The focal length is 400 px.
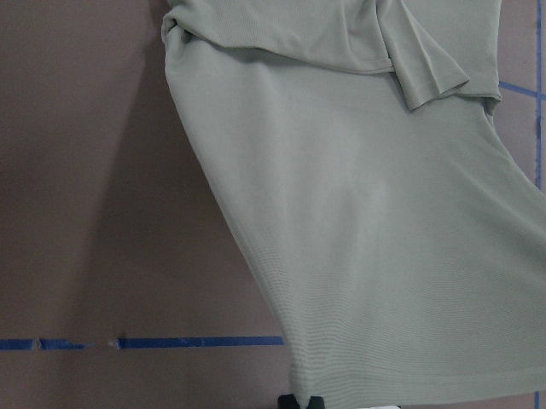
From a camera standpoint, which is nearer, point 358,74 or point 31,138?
point 31,138

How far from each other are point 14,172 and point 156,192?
13.4 cm

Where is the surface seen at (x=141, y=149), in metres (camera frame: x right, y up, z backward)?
(-0.142, 0.062, -0.426)

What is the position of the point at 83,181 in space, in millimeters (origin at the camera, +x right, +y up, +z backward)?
(-193, 26, -403)

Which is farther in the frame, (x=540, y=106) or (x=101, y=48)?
(x=540, y=106)

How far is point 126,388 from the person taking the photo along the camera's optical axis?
15.85 inches

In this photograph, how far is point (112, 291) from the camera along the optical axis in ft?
1.330

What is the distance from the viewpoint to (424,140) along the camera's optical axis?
54.5cm

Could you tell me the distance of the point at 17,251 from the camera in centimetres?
37.8

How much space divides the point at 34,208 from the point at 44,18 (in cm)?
19.5

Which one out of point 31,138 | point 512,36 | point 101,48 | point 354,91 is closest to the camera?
point 31,138

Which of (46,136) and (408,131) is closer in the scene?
(46,136)

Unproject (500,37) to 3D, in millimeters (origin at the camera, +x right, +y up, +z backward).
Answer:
(365, 274, -635)

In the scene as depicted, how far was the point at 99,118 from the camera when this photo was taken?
0.413 meters

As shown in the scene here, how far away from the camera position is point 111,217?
410mm

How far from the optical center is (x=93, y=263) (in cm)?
40.1

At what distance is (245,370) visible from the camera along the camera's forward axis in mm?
448

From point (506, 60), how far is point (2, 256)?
2.424 feet

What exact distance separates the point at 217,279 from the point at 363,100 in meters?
0.286

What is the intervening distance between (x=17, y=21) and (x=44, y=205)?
18.6 cm

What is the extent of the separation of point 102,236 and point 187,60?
0.657 feet

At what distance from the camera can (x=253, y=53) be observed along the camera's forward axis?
0.453 m

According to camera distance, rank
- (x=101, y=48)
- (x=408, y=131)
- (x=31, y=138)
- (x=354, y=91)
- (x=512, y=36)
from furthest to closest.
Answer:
(x=512, y=36), (x=408, y=131), (x=354, y=91), (x=101, y=48), (x=31, y=138)
